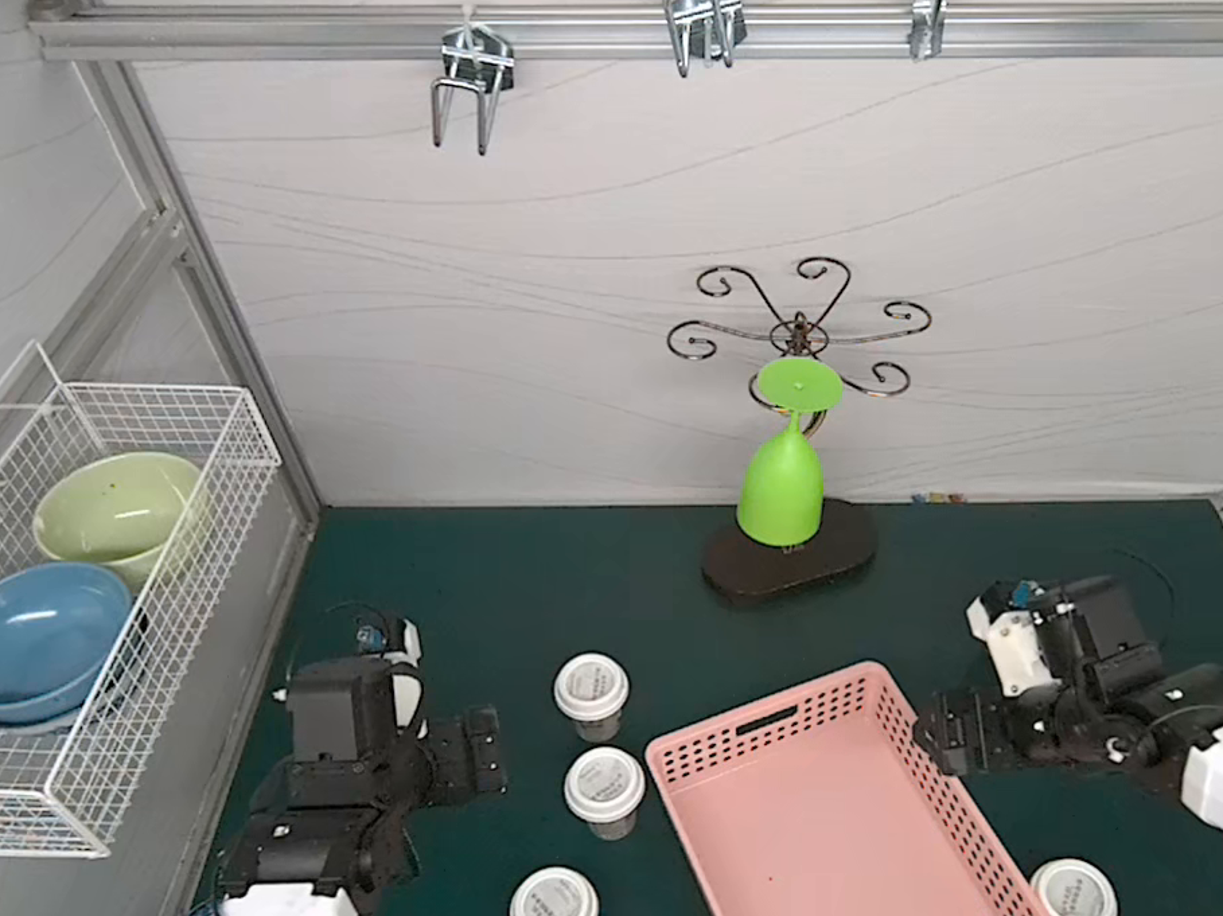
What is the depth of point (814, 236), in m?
0.995
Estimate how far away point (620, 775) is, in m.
0.919
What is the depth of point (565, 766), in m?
0.917
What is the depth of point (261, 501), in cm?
79.9
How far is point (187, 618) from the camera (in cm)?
69.9
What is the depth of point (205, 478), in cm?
71.4
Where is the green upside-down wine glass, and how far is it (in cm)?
(781, 484), 92.4 cm
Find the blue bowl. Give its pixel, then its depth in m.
(28, 646), 0.664 m
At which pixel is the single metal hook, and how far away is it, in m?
(926, 24), 0.799 m
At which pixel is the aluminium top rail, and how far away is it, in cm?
(55, 28), 78.6 cm
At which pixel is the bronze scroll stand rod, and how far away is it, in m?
(810, 345), 0.940 m
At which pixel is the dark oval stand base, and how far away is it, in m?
(736, 566), 1.170 m
